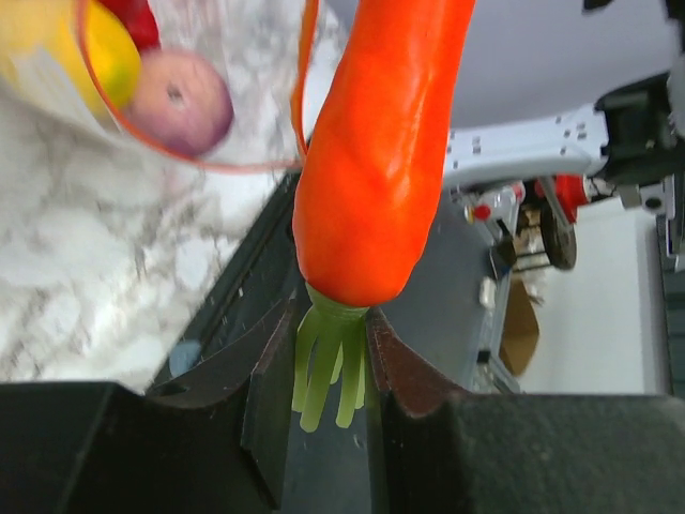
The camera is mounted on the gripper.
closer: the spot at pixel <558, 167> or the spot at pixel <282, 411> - The spot at pixel <282, 411>
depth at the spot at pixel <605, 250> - 96.9 in
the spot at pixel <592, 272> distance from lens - 95.7 in
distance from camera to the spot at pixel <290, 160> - 21.1 in
